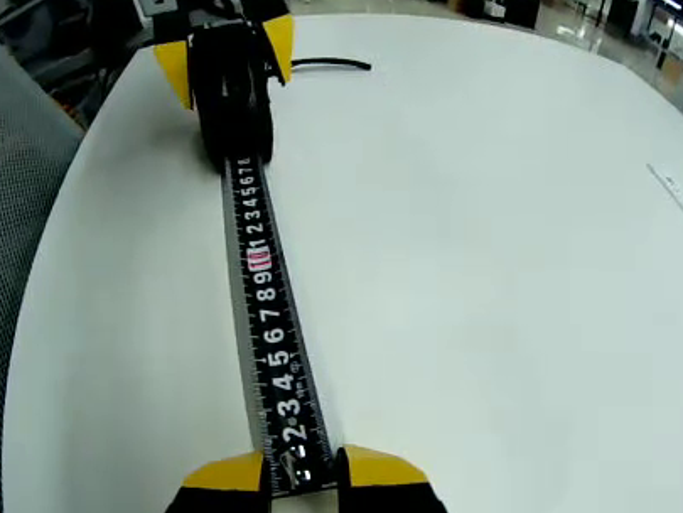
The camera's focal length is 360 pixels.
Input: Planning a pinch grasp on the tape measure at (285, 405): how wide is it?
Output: Maybe 26 millimetres.
